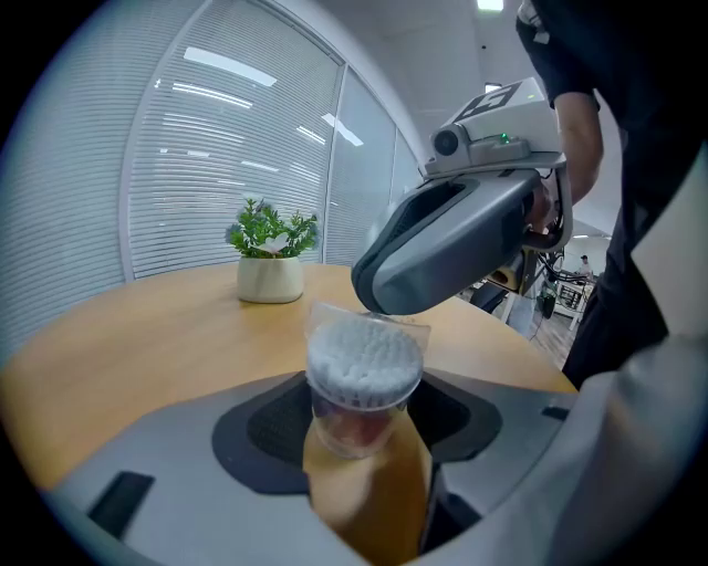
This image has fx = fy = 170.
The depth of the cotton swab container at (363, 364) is 76 millimetres.
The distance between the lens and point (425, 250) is 54 millimetres.
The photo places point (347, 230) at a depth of 1385 millimetres.
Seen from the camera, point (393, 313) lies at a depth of 65 millimetres.
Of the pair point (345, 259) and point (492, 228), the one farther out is point (345, 259).
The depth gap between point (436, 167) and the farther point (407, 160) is 1984 millimetres.
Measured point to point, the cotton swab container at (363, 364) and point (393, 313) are 31 millimetres apart.
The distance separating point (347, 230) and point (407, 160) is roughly 1764 millimetres.
